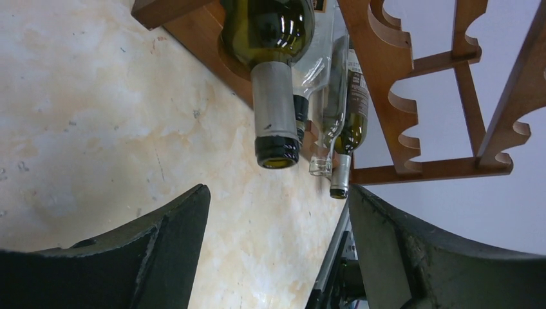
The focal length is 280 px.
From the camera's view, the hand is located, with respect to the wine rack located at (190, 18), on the right.
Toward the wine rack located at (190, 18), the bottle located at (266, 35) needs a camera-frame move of 50 millimeters to the left, 11 millimeters up and 0 millimeters back.
